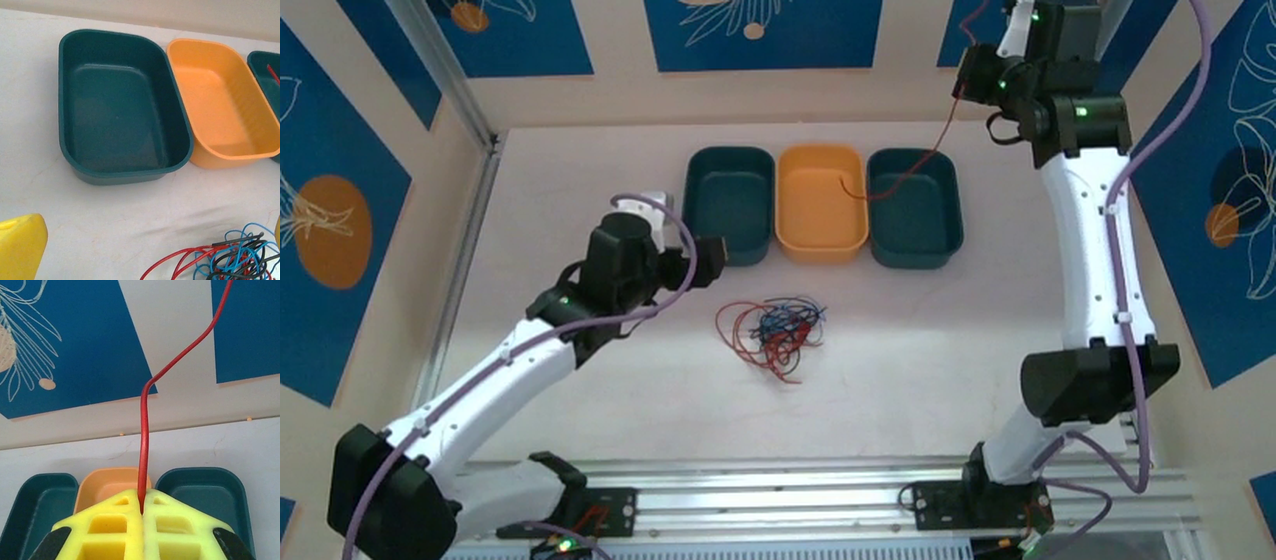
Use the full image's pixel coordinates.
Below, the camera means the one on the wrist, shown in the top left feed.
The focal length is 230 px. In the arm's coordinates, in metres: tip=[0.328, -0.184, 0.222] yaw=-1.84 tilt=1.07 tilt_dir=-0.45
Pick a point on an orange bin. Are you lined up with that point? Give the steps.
Orange bin: pixel (226, 108)
Going straight down, the gripper lands at: (103, 267)
Gap right in the image ≈ 0.198 m
Gap up in the image ≈ 0.275 m
Image right, in the arm's axes = (cos(yaw), sin(yaw)) = (cos(-1.84), sin(-1.84)) = (-0.266, -0.964)
Image up, in the arm's axes = (-sin(yaw), cos(yaw)) = (0.964, -0.266)
Move = gap right × image right + gap up × image up = 0.198 × (-0.266, -0.964) + 0.275 × (0.964, -0.266) = (0.212, -0.264) m
Target = tip + move = (0.328, -0.184) + (0.212, -0.264) = (0.540, -0.448) m
Distance to move = √(0.212² + (-0.264)²) = 0.339 m
Lined up (within 0.02 m)? 0.339 ≥ 0.02, so no
